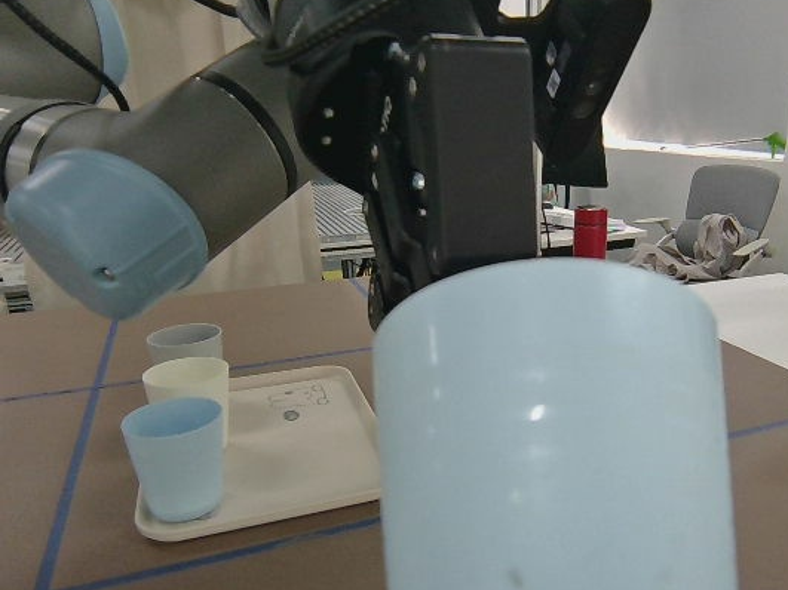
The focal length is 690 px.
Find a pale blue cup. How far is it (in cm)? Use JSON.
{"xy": [172, 436], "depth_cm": 52.5}
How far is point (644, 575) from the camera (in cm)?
13.8
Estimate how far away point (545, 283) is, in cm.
15.2
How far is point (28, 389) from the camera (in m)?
0.825
